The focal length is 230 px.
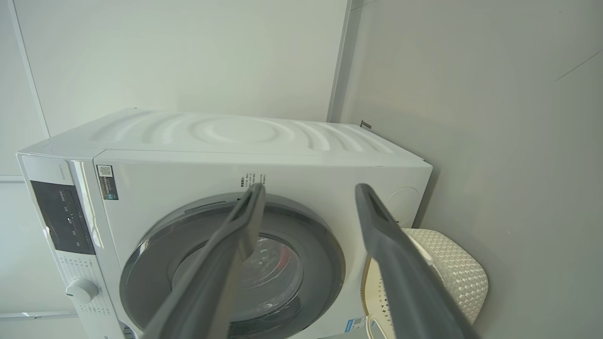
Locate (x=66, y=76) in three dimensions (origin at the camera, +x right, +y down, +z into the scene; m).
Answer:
(-0.876, -0.409, 0.805)

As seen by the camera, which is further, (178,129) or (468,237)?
(178,129)

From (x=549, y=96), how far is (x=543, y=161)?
10.0cm

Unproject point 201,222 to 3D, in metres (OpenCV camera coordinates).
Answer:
(-0.188, 0.070, 0.428)

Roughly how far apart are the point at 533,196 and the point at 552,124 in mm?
113

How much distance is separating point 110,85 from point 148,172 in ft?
2.41

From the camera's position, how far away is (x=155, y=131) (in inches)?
21.25

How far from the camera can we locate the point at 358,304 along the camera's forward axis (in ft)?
2.21

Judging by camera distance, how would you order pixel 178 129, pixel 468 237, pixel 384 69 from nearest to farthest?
1. pixel 468 237
2. pixel 178 129
3. pixel 384 69

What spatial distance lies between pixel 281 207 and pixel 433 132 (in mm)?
424

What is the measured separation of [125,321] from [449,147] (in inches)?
34.66

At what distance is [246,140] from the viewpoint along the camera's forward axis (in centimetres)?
55.6

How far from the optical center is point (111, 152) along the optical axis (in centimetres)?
40.7

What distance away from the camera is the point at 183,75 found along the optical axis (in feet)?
2.88

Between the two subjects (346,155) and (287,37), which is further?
(287,37)

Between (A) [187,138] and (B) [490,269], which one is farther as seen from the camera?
(A) [187,138]

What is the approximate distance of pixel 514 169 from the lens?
0.38m

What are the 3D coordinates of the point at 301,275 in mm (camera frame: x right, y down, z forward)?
(-1, 236, 601)

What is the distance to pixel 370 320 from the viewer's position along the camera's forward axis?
582mm

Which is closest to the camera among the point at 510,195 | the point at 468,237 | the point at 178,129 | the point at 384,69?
the point at 510,195

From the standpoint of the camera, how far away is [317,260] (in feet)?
1.79

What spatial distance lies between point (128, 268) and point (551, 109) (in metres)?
0.76

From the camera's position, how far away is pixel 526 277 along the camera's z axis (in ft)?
1.17
